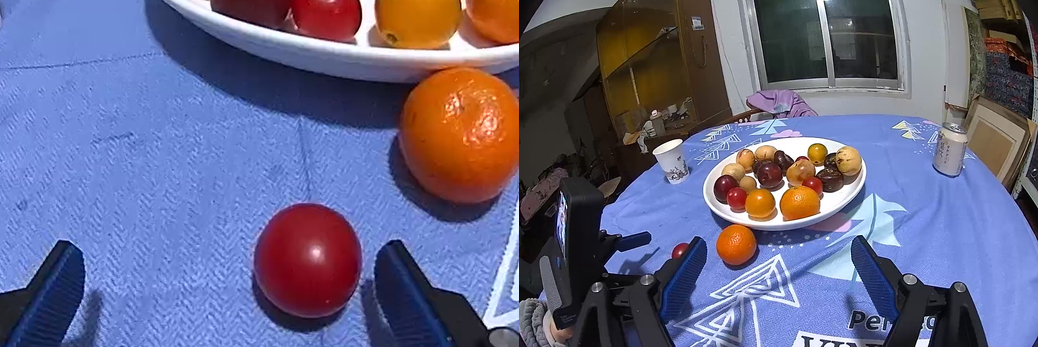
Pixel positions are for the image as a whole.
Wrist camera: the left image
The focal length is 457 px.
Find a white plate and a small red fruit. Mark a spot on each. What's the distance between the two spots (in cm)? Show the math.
White plate: at (353, 66), depth ≈ 15.6 cm
Small red fruit: at (307, 259), depth ≈ 11.1 cm
Offset in the image plane ≈ 6.0 cm
Depth offset = 15.6 − 11.1 = 4.5 cm
Distance = √(offset in the image plane² + depth offset²) = √(6.0² + 4.5²) = 7.5 cm
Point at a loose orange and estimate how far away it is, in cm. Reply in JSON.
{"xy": [464, 135], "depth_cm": 12.6}
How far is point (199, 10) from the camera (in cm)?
17.5
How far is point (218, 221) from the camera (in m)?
0.152
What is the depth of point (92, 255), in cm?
14.8
